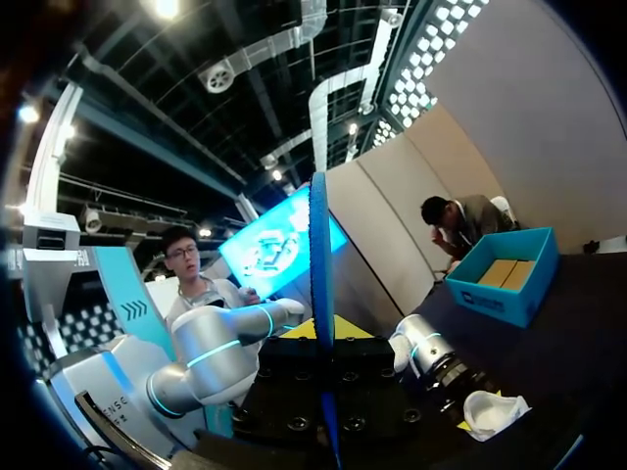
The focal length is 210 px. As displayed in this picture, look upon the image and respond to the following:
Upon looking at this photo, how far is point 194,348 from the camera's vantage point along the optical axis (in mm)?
266

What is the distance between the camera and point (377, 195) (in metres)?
2.203

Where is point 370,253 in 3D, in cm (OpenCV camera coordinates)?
(42.8, 12.2, 201.1)

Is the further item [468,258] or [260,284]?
[260,284]

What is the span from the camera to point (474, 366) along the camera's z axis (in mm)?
380

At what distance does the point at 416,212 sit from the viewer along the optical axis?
87.66 inches

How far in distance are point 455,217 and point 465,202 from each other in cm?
14.1

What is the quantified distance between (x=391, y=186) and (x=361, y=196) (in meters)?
0.405

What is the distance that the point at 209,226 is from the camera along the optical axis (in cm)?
625.5

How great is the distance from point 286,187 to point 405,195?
19.210ft

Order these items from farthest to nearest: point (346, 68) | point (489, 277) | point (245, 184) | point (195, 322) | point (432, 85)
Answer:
point (245, 184)
point (346, 68)
point (432, 85)
point (489, 277)
point (195, 322)

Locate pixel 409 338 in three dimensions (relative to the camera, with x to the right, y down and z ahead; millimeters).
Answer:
(217, 260, 477)

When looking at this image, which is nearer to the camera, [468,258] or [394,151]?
[468,258]

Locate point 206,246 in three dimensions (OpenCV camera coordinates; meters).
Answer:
(-4.335, 0.195, 6.481)

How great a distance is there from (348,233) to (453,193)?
1477 mm

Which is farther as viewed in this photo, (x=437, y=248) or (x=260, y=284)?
(x=437, y=248)

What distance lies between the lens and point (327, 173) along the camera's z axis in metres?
2.053

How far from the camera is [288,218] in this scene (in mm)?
1829

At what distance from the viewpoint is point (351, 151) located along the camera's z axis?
7201 millimetres

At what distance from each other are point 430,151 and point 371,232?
127.9cm

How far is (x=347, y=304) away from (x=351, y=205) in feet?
3.238

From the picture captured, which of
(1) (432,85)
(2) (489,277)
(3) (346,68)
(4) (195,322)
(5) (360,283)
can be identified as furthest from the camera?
(3) (346,68)

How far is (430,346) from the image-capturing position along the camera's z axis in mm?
414
